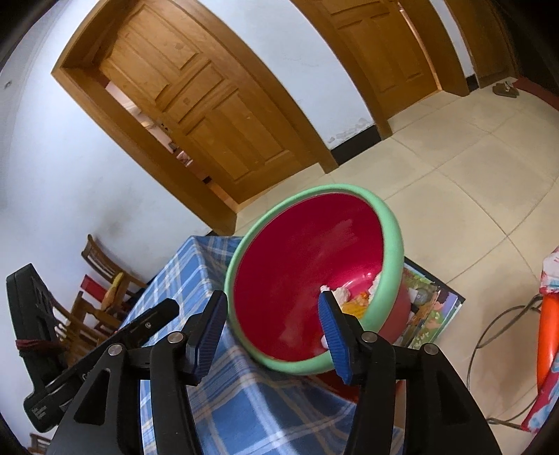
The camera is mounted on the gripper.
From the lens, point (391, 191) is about 0.902 m away.
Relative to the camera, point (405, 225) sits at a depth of 0.756 m.
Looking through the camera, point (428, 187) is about 0.765 m away.
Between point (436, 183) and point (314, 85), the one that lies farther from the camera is point (314, 85).
